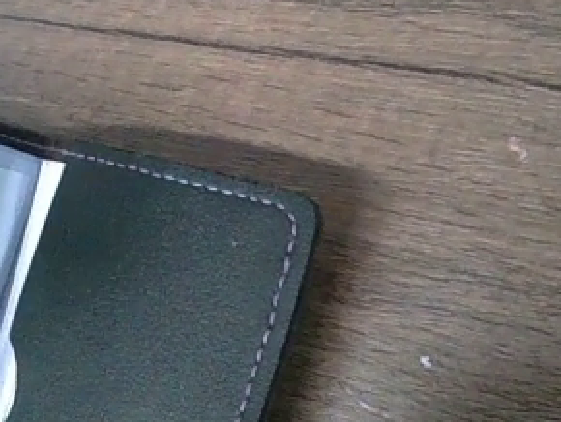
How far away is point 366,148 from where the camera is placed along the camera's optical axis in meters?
0.135

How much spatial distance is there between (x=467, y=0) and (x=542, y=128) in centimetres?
2.6

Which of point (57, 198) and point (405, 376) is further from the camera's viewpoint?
point (57, 198)

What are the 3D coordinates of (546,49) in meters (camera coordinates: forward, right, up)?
(0.125, 0.042, 0.025)

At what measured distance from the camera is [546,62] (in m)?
0.124

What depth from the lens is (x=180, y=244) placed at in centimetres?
13.0

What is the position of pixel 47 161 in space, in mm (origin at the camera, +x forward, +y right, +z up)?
(153, -48, 10)

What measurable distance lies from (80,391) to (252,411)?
0.118 ft

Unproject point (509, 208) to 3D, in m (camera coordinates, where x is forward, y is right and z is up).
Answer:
(0.122, 0.036, 0.000)

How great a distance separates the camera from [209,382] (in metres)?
0.122

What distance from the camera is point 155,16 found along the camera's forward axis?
6.41 inches

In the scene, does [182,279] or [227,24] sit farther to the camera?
[227,24]

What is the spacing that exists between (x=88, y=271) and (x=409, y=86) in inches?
2.62

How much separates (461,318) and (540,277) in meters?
0.013

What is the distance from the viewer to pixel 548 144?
0.121 m

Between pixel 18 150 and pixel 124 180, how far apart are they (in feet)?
0.132

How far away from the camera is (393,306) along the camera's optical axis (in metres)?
0.127

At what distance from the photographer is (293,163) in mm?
141

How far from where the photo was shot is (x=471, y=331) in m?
0.120

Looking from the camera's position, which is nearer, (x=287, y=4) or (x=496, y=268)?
(x=496, y=268)

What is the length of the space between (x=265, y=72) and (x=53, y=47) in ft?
0.190
